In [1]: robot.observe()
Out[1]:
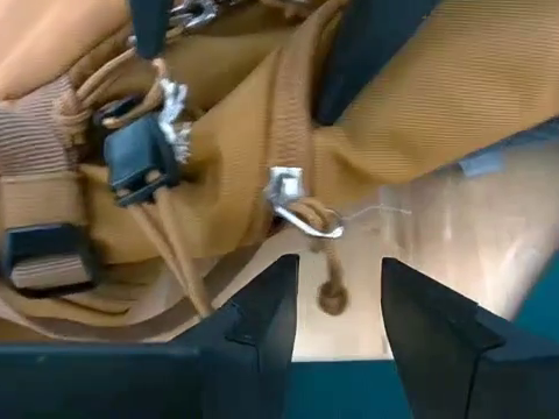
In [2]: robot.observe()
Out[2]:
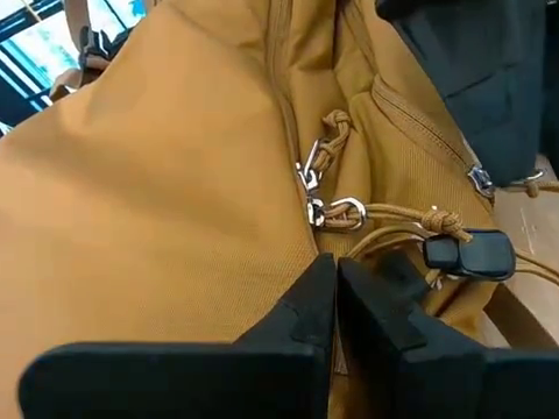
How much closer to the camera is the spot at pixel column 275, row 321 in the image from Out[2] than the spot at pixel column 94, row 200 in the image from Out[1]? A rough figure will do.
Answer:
67 millimeters
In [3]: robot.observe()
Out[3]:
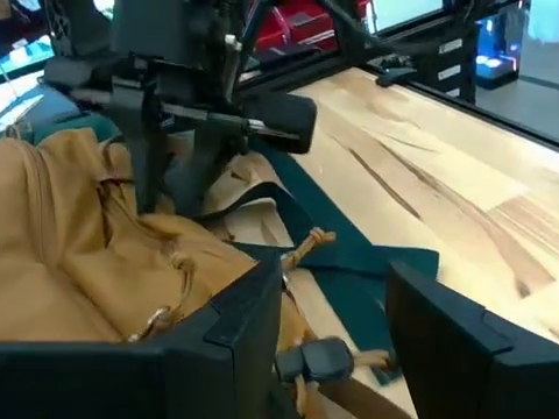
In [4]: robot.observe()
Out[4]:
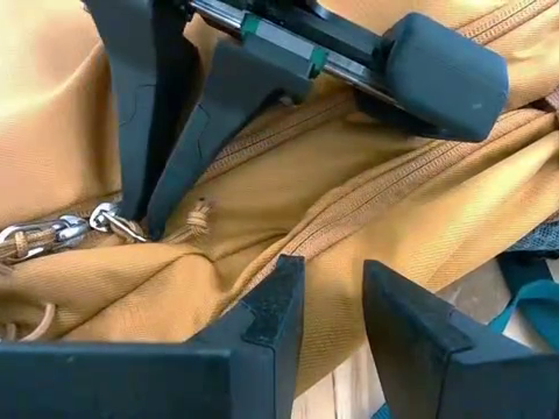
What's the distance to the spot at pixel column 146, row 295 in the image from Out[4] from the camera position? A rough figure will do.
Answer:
around 133 millimeters
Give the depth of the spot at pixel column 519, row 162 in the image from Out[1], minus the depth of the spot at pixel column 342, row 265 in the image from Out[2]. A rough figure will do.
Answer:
98 millimeters
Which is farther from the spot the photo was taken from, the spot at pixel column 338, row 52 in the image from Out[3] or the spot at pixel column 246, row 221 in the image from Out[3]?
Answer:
the spot at pixel column 338, row 52 in the image from Out[3]
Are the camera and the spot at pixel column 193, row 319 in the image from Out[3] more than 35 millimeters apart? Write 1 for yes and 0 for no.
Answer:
1
